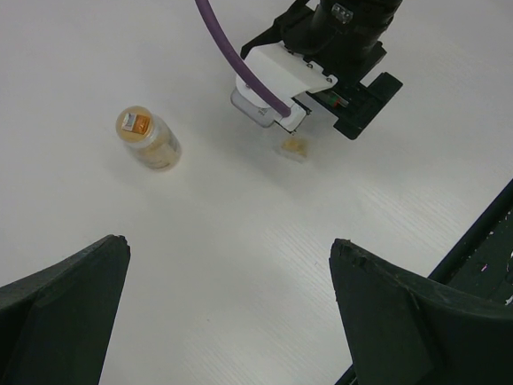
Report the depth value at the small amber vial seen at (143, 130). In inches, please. About 13.5 in
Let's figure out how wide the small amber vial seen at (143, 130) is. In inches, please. About 1.8 in
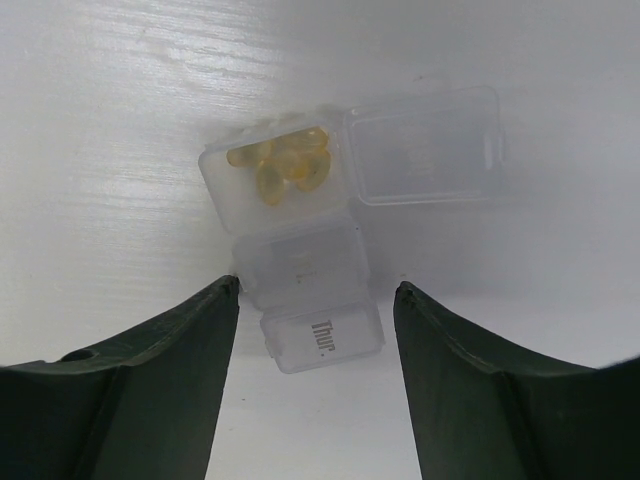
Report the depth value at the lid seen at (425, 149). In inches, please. About 5.2 in
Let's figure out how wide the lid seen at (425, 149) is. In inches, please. About 1.4 in
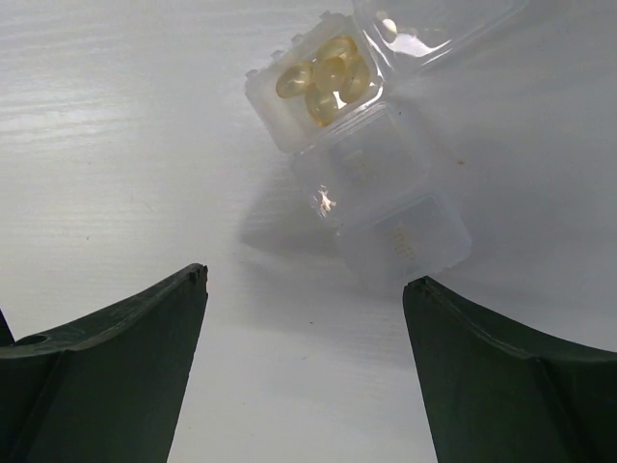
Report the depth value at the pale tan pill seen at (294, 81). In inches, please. About 5.3 in
